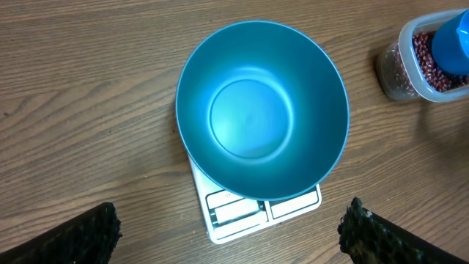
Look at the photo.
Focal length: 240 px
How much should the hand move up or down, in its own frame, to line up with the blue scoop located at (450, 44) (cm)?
The gripper's vertical error to the blue scoop located at (450, 44), expressed in its own frame, is 4.0cm up.
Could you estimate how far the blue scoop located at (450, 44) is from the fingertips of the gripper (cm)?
The distance from the fingertips to the blue scoop located at (450, 44) is 38.7cm.
